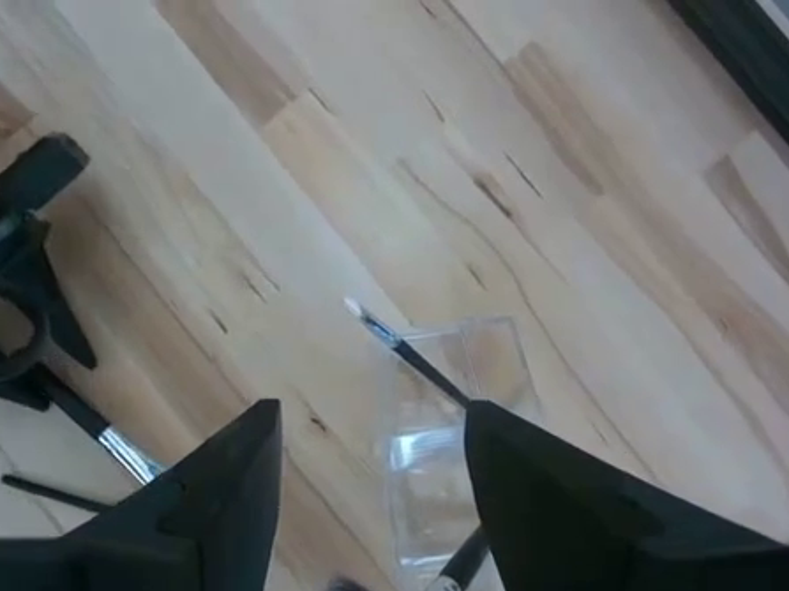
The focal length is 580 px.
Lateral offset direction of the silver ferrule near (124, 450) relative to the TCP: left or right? left
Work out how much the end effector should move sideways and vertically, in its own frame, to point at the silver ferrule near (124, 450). left by 11.8 cm / down by 12.2 cm
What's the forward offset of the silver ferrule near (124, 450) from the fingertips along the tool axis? ~17.3 cm
